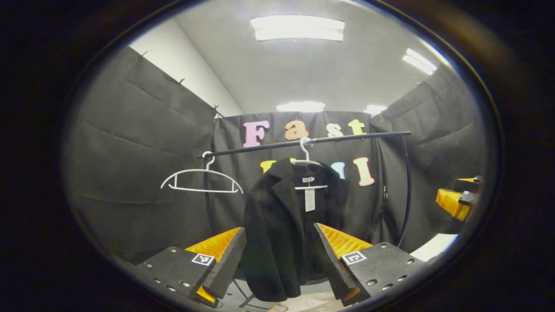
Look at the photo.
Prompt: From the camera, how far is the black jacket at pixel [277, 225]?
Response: Approximately 13.4 in.

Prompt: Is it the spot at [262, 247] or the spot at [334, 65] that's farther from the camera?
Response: The spot at [334, 65] is farther.

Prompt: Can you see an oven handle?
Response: No

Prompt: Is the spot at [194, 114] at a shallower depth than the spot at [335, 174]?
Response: No

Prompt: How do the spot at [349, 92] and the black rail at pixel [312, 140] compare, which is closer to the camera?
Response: The black rail at pixel [312, 140] is in front.

